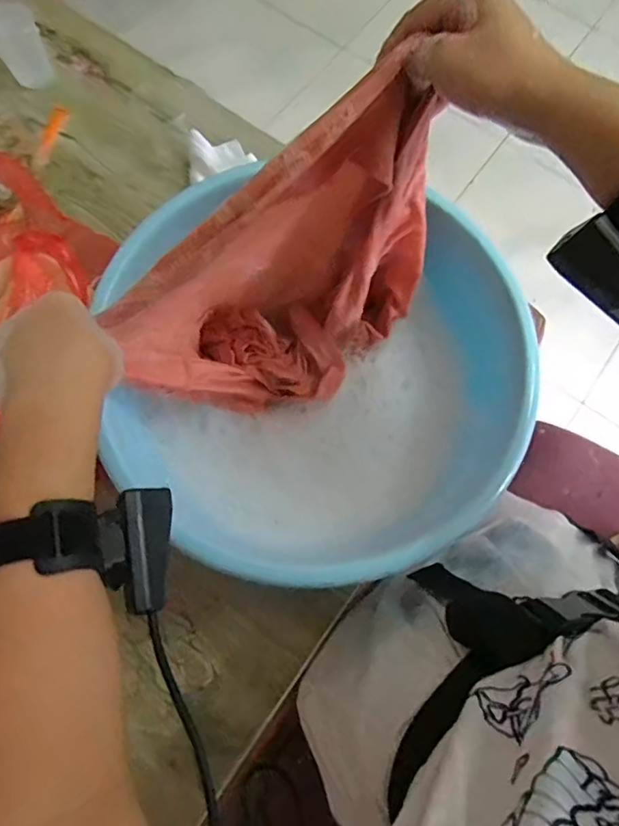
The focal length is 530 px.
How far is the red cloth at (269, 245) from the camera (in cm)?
41.1
